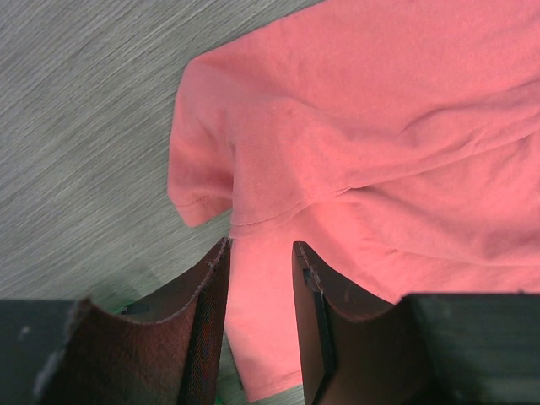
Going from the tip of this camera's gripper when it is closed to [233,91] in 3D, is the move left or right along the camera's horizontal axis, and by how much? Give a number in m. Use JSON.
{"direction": "left", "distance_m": 0.022}

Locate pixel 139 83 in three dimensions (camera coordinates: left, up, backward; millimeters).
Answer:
(101, 93, -254)

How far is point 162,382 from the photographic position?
58 mm

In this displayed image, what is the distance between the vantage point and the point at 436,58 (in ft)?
0.776

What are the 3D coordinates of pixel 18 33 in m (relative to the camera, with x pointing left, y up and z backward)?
(0.191, 0.129, -0.247)

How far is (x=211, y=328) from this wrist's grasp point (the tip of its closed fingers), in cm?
6.2

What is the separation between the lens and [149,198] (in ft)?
0.928

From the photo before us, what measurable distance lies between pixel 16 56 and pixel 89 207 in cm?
12.7

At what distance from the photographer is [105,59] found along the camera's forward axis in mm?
250

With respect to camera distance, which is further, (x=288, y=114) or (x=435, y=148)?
(x=435, y=148)

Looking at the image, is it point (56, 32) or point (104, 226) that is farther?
point (104, 226)

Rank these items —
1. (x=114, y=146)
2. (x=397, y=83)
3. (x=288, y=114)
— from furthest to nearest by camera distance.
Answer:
(x=114, y=146) → (x=397, y=83) → (x=288, y=114)

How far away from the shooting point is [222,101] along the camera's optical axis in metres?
0.214

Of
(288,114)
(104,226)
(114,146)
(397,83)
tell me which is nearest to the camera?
(288,114)

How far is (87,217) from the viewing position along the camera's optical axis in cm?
29.2

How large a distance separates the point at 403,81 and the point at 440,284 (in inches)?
7.01

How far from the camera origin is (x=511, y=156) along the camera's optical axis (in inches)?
10.01

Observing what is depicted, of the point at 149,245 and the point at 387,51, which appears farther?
the point at 149,245

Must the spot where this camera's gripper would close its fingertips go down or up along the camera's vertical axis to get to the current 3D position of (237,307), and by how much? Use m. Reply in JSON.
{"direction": "down", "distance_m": 0.076}

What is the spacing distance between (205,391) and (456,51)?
0.264m

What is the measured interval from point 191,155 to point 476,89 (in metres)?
0.220

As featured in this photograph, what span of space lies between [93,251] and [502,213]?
1.170 ft

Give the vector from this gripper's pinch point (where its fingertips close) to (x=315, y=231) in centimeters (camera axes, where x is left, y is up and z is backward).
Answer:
(-3.9, -0.4, -11.8)

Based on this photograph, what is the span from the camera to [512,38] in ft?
0.755

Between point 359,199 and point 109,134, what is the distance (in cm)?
20.6

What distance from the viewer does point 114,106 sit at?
260mm

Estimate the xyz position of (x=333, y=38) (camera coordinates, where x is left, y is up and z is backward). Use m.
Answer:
(-0.045, 0.119, -0.236)
